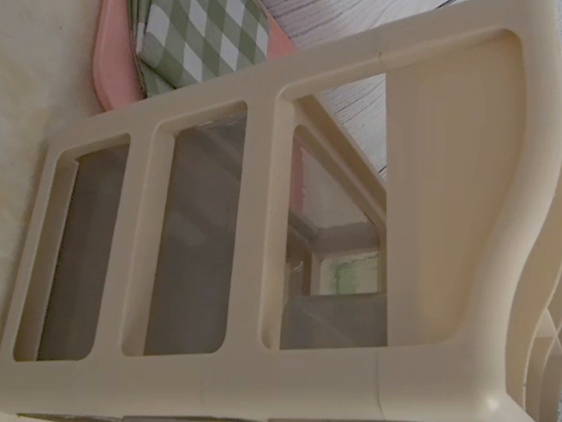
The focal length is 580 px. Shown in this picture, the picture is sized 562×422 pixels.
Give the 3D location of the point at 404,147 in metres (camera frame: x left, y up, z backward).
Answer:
(-0.050, 0.024, -0.234)

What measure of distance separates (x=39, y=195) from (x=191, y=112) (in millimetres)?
109

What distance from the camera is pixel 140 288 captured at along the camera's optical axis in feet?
0.93

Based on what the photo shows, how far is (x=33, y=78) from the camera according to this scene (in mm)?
350

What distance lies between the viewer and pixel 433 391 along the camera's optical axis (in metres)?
0.19

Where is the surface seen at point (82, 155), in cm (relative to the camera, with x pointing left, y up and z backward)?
(11.7, 3.0, -33.8)

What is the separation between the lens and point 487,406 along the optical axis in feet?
0.61

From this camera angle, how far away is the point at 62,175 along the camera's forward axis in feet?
1.10

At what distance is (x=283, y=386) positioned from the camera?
215 mm

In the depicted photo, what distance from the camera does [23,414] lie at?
0.31 metres

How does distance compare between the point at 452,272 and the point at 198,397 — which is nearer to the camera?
the point at 452,272

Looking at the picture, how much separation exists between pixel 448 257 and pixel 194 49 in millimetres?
337

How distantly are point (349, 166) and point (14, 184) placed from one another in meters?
0.20

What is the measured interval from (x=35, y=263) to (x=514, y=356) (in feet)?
0.80

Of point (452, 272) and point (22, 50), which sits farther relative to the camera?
point (22, 50)

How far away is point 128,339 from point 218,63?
302 millimetres

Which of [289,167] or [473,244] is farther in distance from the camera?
[289,167]

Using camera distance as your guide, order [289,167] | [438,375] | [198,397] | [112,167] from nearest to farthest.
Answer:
1. [438,375]
2. [198,397]
3. [289,167]
4. [112,167]

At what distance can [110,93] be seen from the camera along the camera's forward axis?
0.40 meters

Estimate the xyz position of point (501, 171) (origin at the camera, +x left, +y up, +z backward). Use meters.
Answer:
(-0.080, 0.013, -0.210)

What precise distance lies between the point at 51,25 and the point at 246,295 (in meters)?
0.24

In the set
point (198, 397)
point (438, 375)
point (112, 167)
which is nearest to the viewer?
point (438, 375)

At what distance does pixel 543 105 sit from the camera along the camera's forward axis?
8.12 inches
